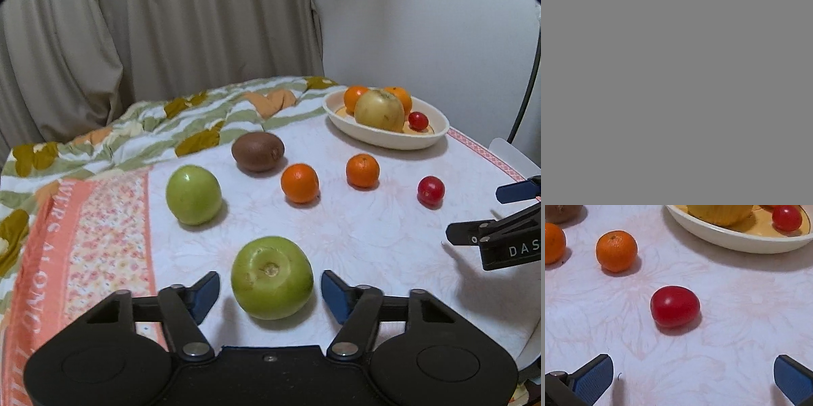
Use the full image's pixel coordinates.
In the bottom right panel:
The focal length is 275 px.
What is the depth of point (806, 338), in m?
0.196
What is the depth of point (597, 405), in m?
0.152
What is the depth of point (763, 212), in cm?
30.5
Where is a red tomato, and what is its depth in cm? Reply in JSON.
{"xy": [674, 306], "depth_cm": 18.4}
